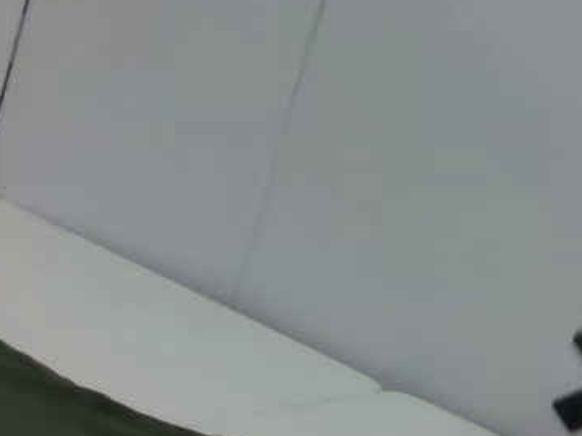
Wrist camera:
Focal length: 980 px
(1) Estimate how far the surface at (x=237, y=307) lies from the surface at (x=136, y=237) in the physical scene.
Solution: Roughly 14.5 cm
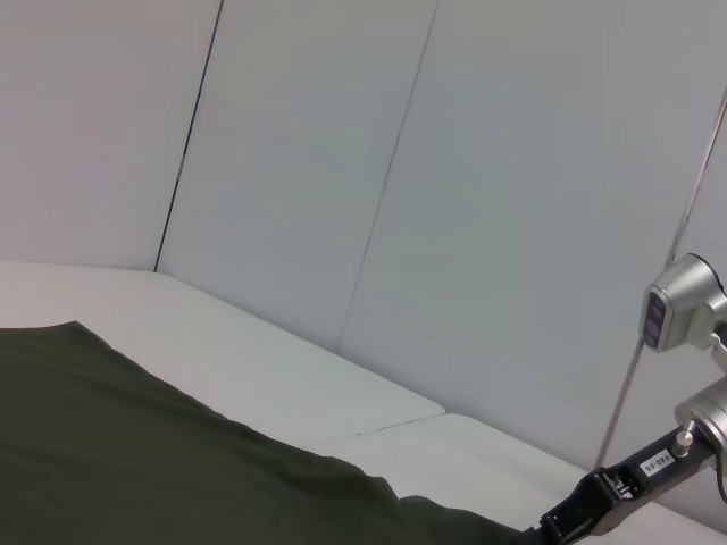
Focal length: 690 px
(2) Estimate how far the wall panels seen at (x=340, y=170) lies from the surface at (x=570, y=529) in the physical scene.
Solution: Roughly 60.0 cm
